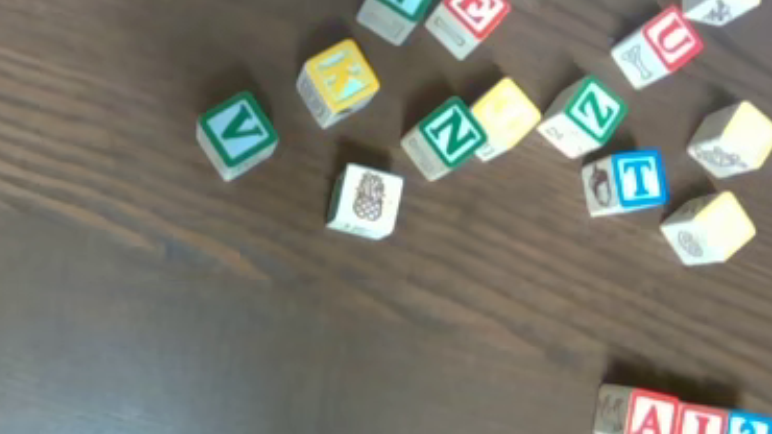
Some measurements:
Question: Jaw opening for the cube near (234, 130)?
a: 7.2 cm b: 3.4 cm
Answer: b

Question: i need the depth for the cube near (234, 130)
a: 33.5 cm b: 52.8 cm
Answer: a

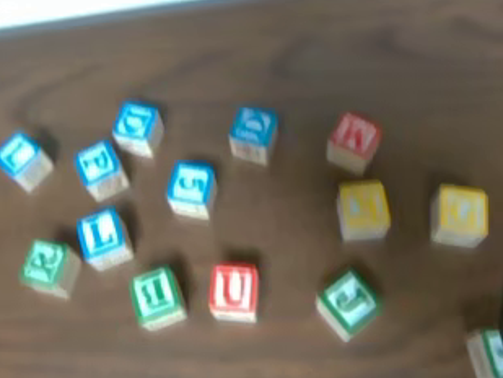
Question: i need the depth for the cube near (160, 310)
a: 59.3 cm b: 35.3 cm
Answer: b

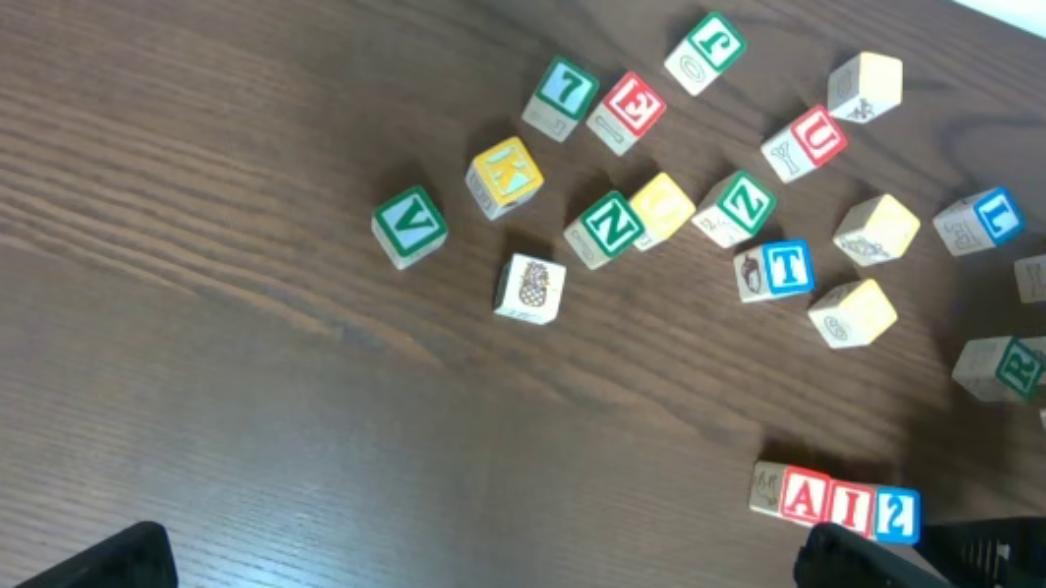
Question: i need the depth for the cube near (407, 223)
a: 67.1 cm b: 33.6 cm c: 267.9 cm d: 134.1 cm
Answer: b

